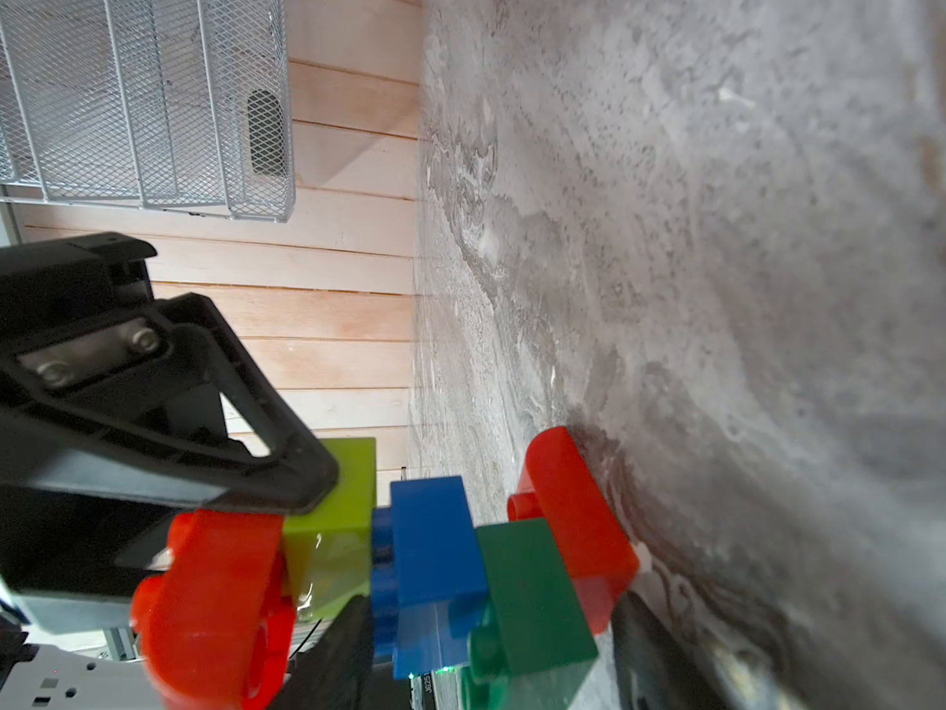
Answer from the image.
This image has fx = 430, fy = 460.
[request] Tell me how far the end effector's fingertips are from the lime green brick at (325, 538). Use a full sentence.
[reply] From the fingertips, the distance to the lime green brick at (325, 538) comes to 0.043 m.
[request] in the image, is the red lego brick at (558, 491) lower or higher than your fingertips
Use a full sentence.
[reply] In the image, the red lego brick at (558, 491) appears higher than the fingertips.
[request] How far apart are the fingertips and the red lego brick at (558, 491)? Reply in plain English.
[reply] Straight-line range from the fingertips to the red lego brick at (558, 491): 0.033 m.
